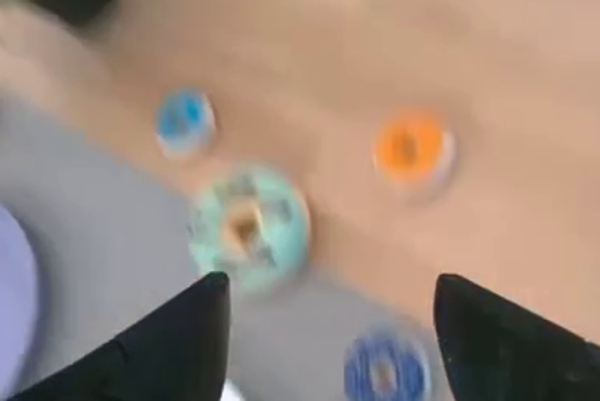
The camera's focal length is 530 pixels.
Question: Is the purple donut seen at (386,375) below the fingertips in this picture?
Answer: yes

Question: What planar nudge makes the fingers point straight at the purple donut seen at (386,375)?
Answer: 4.3cm right and 13.3cm down

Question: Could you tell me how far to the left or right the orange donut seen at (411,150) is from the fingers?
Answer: 6.1cm right

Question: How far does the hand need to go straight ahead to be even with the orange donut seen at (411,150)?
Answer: 21.7cm

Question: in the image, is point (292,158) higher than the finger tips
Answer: yes

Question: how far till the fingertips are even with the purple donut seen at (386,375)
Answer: 15.2cm

